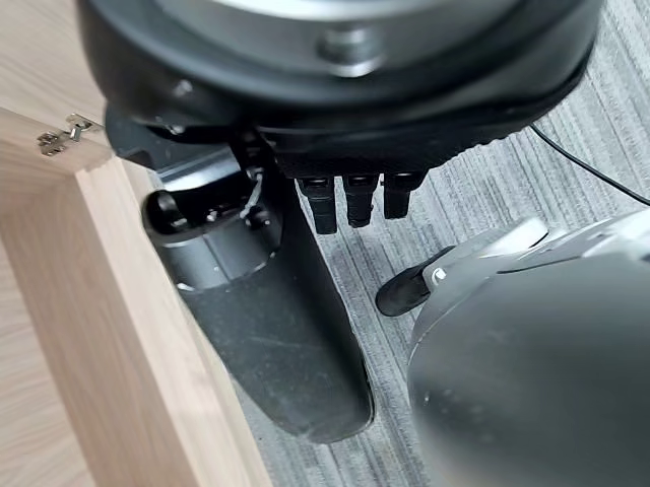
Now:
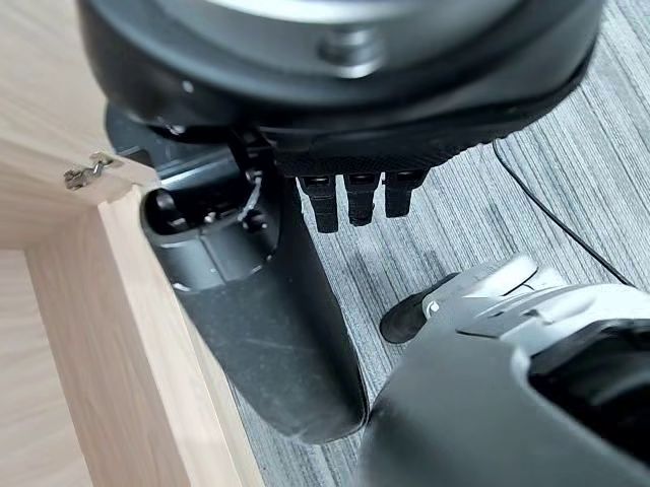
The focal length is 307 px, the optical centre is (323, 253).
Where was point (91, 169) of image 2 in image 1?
[68, 133]
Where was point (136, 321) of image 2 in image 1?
[124, 296]
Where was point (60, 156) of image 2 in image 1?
[34, 118]
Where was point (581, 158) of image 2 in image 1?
[578, 132]
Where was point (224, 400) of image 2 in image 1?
[219, 374]
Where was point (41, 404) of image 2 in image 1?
[26, 382]
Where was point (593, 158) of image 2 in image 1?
[590, 131]
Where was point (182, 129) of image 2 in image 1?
on the gripper
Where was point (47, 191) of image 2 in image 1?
[20, 156]
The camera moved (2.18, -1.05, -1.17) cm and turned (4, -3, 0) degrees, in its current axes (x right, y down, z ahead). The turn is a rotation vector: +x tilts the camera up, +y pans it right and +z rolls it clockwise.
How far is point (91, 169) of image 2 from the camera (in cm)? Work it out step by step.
Match in image 1: (68, 133)
Lens distortion: small
Corrected for the turn = (68, 133) rotated by (-4, 3, 0) degrees = (100, 161)
Disparity in x = 100 − 91 = 9 px, too small to triangulate
Depth ≈ 50.0 cm
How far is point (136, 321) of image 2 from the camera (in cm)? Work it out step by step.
Match in image 1: (124, 296)
Lens distortion: small
Corrected for the turn = (124, 296) rotated by (-4, 3, 0) degrees = (144, 316)
Disparity in x = 144 − 136 = 8 px, too small to triangulate
Depth ≈ 58.3 cm
